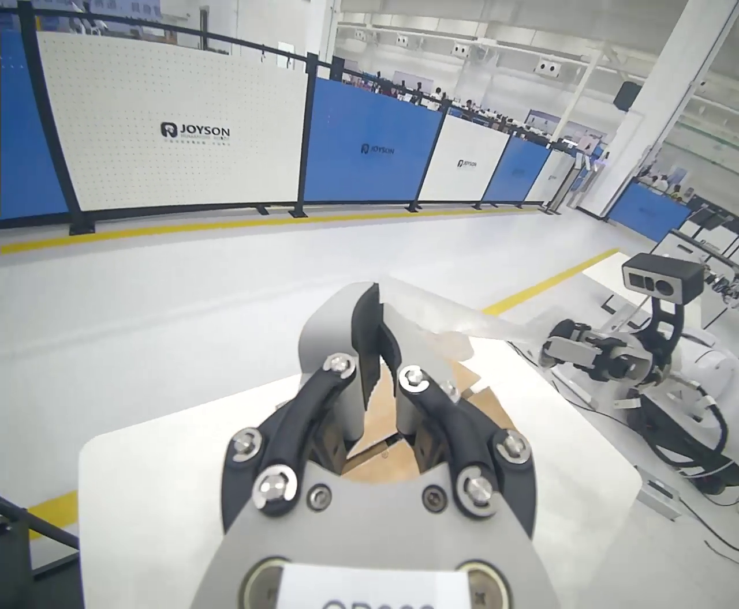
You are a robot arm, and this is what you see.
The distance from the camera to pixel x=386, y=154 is 2.58 m.
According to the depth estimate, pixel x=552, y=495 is 0.52 m from the camera.
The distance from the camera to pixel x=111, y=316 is 1.24 m.
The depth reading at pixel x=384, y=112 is 2.30 m.
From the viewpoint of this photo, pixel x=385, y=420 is 0.37 m away.
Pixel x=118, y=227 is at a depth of 1.73 m.
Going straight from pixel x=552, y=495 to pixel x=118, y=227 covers 2.55 m.
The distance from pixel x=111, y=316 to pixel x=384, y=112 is 2.40 m.
